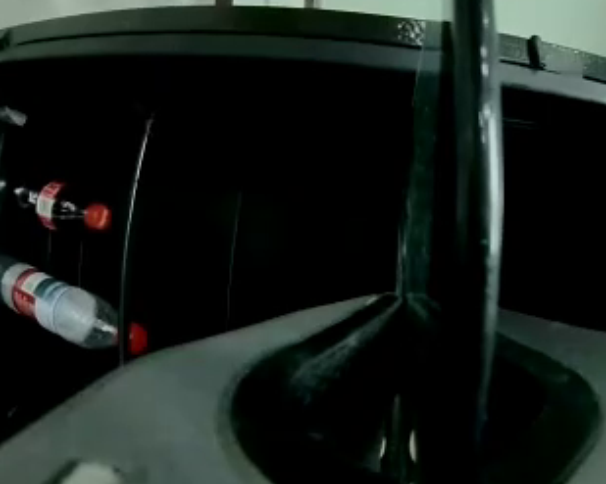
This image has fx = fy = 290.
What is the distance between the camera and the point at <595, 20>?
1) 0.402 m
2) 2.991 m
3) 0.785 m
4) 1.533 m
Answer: 3)
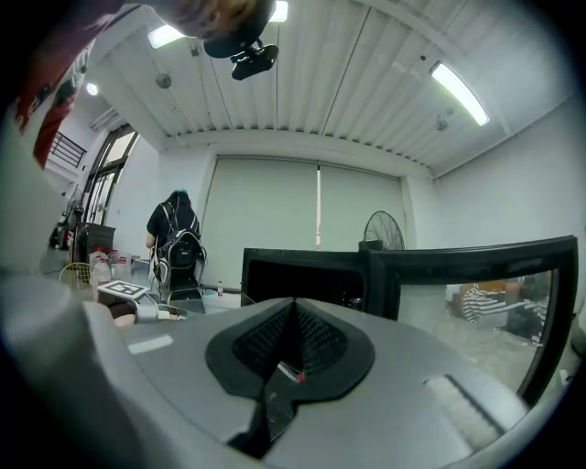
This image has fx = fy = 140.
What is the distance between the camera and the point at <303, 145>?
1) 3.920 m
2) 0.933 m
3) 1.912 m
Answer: 3)
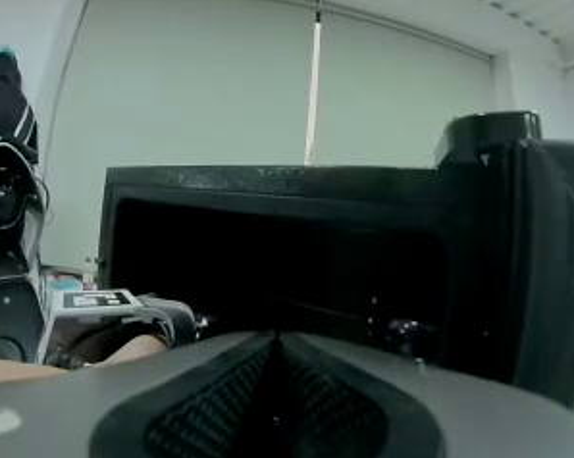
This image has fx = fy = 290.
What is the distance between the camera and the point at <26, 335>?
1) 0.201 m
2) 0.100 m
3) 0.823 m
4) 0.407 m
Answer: 3)
